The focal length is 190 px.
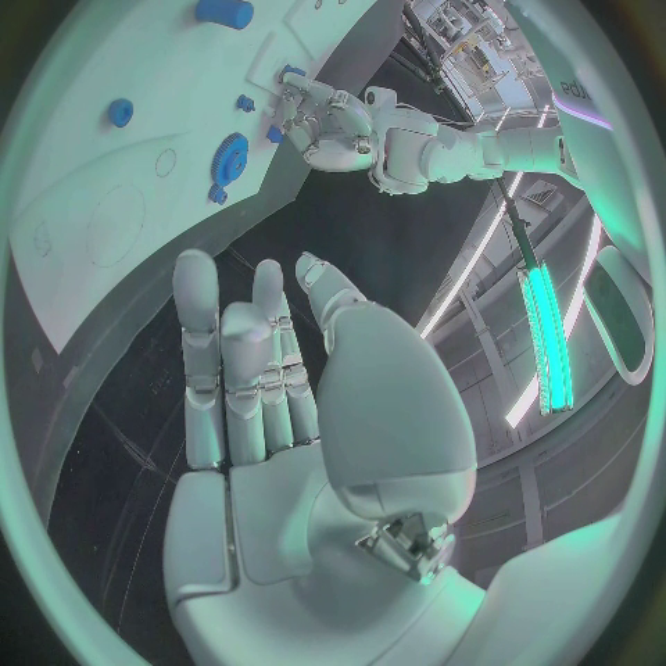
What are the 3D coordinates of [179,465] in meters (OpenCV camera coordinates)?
(-0.561, 0.409, 0.517)

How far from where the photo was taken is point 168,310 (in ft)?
2.132

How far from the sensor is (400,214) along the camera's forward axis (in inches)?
40.95

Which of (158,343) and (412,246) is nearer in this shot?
(158,343)

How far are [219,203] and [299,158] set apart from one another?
0.359m

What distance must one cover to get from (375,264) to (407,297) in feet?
1.131

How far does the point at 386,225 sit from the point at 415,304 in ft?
1.819

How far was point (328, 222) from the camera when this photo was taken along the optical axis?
1034 mm

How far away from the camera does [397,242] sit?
3.679 ft

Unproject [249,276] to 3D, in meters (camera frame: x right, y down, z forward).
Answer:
(-0.355, -0.207, 0.808)

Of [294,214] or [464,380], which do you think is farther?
[464,380]

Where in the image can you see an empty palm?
(278, 404)

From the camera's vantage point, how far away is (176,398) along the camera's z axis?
594 millimetres

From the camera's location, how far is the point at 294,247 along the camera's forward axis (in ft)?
3.474

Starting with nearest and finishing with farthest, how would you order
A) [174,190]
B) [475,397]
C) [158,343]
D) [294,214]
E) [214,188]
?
[174,190], [214,188], [158,343], [294,214], [475,397]

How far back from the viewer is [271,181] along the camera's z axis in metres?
0.386

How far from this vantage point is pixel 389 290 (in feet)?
4.169

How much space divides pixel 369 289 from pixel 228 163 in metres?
1.161
